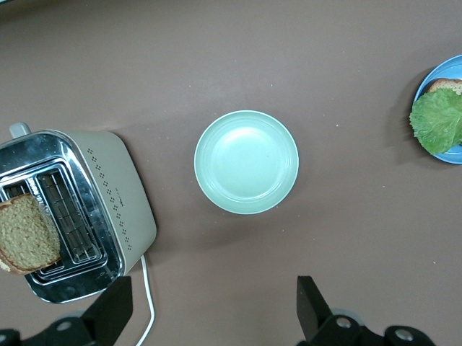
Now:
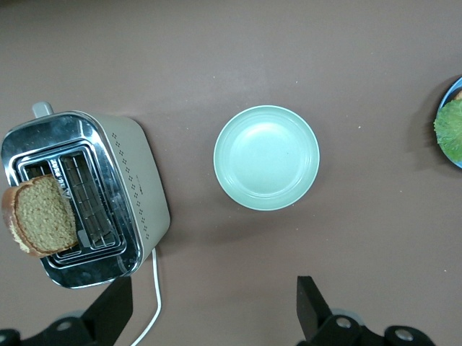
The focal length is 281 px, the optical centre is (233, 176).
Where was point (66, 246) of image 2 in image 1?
[48, 262]
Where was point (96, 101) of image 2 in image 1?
[77, 117]
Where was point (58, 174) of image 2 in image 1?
[36, 192]
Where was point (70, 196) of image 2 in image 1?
[49, 213]
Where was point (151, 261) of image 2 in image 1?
[140, 270]
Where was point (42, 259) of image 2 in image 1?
[26, 276]
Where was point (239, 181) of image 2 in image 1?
[222, 186]
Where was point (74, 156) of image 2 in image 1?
[52, 174]
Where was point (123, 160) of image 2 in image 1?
[100, 174]
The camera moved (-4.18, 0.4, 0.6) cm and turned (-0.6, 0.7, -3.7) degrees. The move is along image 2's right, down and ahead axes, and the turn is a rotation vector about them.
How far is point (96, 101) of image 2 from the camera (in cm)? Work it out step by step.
Match in image 1: (77, 117)
Lens distortion: small
With the camera's turn undone = (77, 117) rotated by (0.6, -0.7, 3.7) degrees = (76, 103)
Shift in x = 76 - 96 = -20 px
Pixels from centre = 76 - 233 = -157 px
Depth = (focal length * move right - pixels from centre * move ahead) / shift = (281 * (-4.18) - (-157) * 0.6) / (-20) = (-1174.58 - (-94.2)) / (-20) = -1080.38 / (-20) = 54.0 cm
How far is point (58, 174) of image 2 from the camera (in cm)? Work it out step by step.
Match in image 1: (36, 192)
Lens distortion: small
With the camera's turn undone = (36, 192) rotated by (0.6, -0.7, 3.7) degrees = (30, 176)
Shift in x = 30 - 58 = -28 px
Pixels from centre = 30 - 233 = -203 px
Depth = (focal length * move right - pixels from centre * move ahead) / shift = (281 * (-4.18) - (-203) * 0.6) / (-28) = (-1174.58 - (-121.8)) / (-28) = -1052.78 / (-28) = 37.6 cm
